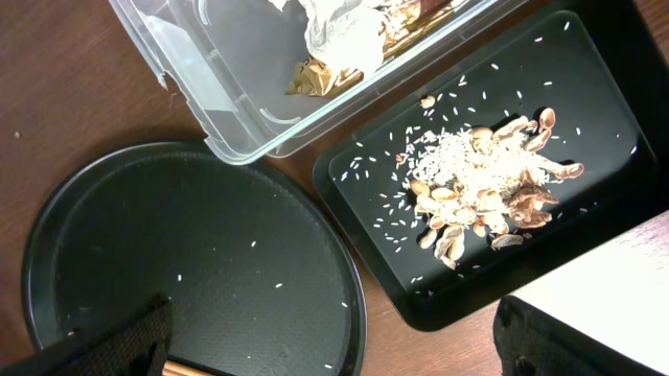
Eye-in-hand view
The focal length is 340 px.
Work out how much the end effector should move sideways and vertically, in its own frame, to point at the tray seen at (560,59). 195 millimetres right / 51 millimetres up
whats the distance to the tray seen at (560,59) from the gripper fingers About 311 millimetres
